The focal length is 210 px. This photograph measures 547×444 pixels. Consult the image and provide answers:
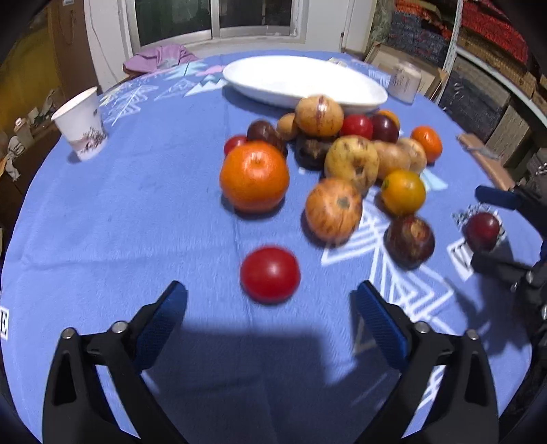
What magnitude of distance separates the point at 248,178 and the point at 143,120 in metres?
0.24

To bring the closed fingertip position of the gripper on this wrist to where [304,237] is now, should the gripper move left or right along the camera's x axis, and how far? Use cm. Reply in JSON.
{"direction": "right", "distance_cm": 2.3}

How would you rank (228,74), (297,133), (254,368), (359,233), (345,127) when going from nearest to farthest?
1. (254,368)
2. (359,233)
3. (345,127)
4. (297,133)
5. (228,74)

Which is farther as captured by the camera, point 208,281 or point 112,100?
point 112,100

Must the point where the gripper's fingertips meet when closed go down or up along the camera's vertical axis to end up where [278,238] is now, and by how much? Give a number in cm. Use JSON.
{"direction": "up", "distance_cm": 2.6}

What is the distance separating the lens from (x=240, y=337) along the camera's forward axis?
10.2cm

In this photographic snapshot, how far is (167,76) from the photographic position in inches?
14.03

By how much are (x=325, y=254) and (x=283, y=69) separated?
0.38m

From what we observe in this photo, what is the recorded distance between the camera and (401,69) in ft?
0.90

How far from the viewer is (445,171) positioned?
0.20 m

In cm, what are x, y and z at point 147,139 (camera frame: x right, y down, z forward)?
(-14.6, -10.2, 20.5)

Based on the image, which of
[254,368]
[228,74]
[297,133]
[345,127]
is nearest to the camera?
[254,368]

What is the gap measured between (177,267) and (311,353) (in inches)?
3.78

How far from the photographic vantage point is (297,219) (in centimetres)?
14.8

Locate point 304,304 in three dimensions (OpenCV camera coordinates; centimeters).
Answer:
(1.9, 4.6, 11.4)

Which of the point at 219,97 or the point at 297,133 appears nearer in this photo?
the point at 297,133

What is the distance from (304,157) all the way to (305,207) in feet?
0.20

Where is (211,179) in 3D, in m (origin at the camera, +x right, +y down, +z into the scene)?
(-0.049, -0.038, 0.167)

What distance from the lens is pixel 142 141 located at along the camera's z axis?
0.20 m

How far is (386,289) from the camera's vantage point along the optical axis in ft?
0.39

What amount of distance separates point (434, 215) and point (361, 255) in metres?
0.10

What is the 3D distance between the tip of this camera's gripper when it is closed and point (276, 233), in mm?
31

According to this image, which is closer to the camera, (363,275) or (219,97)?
(363,275)

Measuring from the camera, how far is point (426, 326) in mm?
60

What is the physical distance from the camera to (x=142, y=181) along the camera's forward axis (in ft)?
0.54

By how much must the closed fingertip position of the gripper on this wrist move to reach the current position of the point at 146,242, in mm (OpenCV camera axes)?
(-88, -22, 1)

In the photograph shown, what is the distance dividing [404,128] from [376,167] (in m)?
0.20
